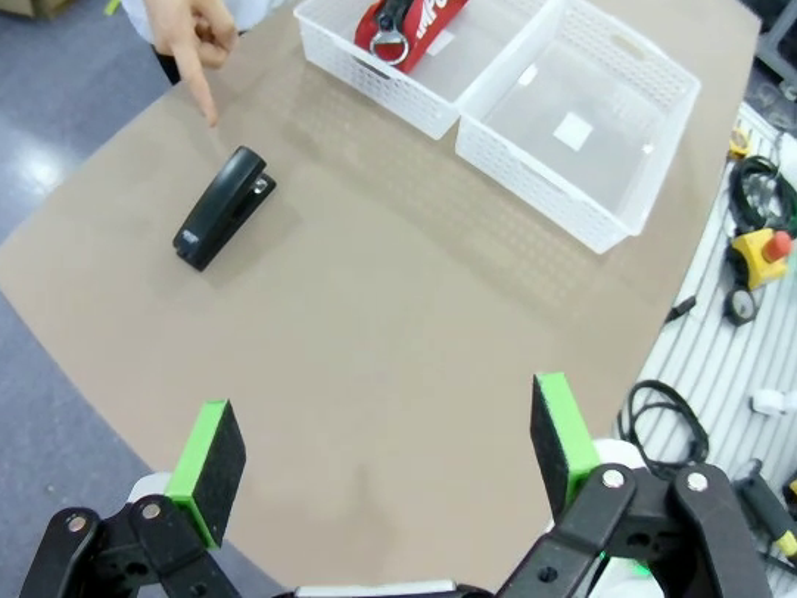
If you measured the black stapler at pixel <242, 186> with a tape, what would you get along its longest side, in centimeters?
~11.7 cm

